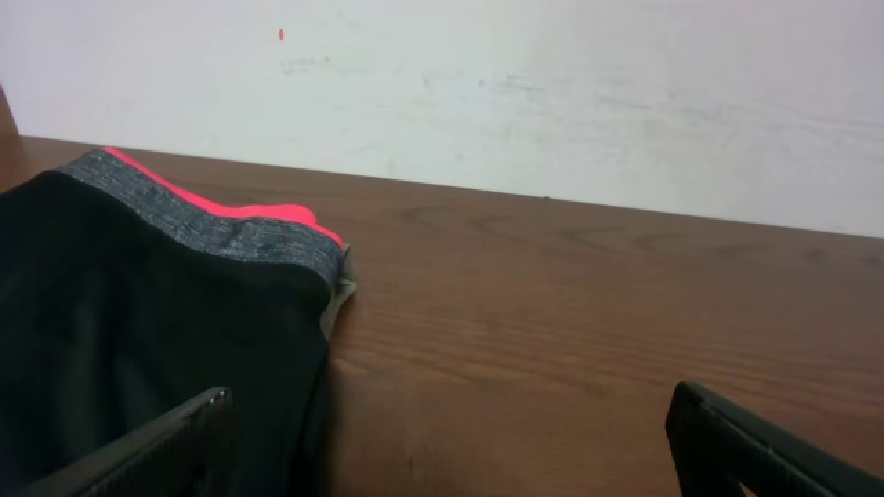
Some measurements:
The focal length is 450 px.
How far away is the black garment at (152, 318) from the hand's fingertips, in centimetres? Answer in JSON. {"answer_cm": 17.8}
